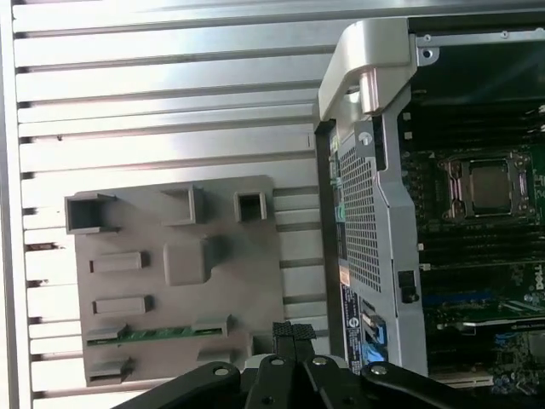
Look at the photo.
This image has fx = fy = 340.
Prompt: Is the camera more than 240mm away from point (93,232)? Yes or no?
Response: Yes.

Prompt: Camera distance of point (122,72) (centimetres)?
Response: Approximately 37.5cm.

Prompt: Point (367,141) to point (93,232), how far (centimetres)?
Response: Approximately 26.4cm.

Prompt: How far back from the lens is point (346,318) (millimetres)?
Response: Approximately 352mm.

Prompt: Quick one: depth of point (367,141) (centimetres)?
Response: Approximately 22.2cm.

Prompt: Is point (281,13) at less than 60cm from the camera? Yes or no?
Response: Yes.

